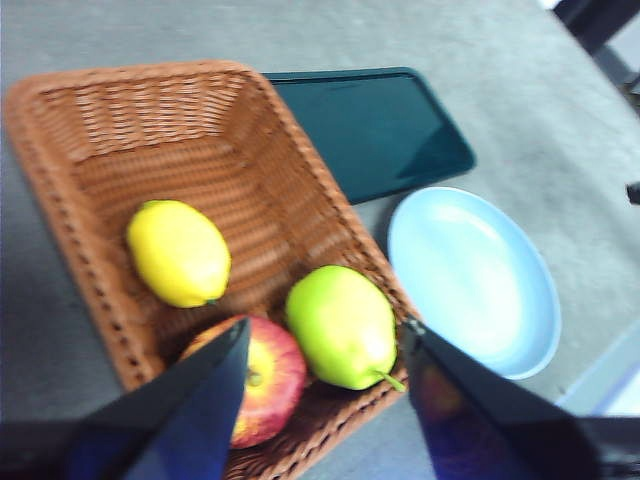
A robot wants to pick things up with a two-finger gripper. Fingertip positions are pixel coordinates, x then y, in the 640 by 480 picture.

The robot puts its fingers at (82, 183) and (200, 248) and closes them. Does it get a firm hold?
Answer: No

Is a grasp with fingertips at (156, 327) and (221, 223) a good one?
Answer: Yes

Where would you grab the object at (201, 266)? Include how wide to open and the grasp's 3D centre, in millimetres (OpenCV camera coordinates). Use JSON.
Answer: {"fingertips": [[112, 231], [232, 296]], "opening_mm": 88, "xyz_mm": [-102, 16, 303]}

